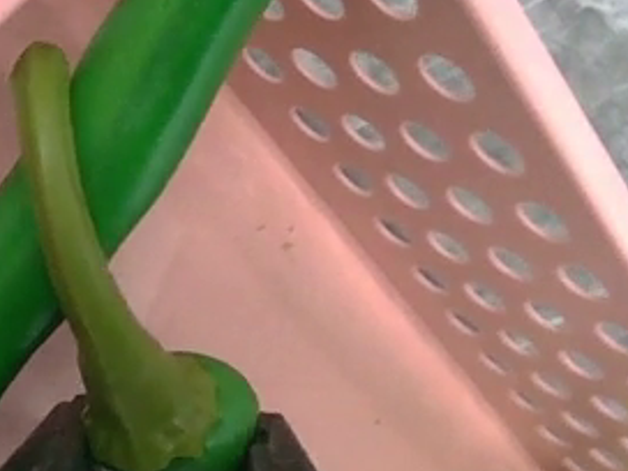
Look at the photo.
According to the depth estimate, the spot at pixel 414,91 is 147 millimeters from the camera.
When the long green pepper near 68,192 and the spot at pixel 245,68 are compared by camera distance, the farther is the spot at pixel 245,68.
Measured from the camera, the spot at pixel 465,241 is 177 millimeters away.
